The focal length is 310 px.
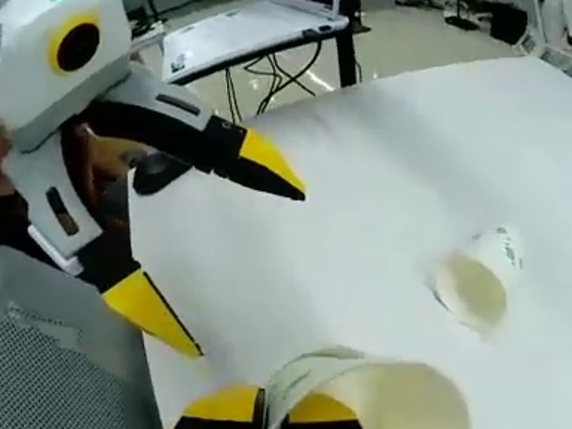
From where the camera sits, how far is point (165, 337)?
12.5 cm

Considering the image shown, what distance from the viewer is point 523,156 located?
37.6 cm

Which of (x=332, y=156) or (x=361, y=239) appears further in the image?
(x=332, y=156)

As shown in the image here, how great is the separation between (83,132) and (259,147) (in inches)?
4.15

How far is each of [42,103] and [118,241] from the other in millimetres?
72

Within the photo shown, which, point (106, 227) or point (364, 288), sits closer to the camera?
point (106, 227)

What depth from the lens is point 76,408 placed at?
17.8cm

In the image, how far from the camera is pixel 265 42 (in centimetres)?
37.3

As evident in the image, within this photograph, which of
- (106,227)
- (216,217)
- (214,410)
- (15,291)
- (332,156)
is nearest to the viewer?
(214,410)

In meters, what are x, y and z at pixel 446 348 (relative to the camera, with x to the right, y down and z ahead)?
(0.142, 0.113, 0.229)

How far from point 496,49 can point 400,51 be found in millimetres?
1287

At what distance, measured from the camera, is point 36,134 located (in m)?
0.103

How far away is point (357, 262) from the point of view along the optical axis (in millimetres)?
303

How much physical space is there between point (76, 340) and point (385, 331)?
0.928 ft

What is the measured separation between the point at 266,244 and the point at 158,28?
1.746 m

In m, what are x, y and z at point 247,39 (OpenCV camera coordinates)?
(-0.051, -0.252, 0.395)

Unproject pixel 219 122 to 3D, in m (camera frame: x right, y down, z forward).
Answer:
(-0.038, -0.053, 0.171)

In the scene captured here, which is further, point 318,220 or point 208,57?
point 208,57

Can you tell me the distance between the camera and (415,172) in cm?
37.7

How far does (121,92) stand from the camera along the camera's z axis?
5.65 inches

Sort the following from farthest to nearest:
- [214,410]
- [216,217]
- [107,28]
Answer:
[216,217], [107,28], [214,410]

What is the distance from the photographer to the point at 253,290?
298 mm

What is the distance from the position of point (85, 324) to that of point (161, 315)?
19.0 cm
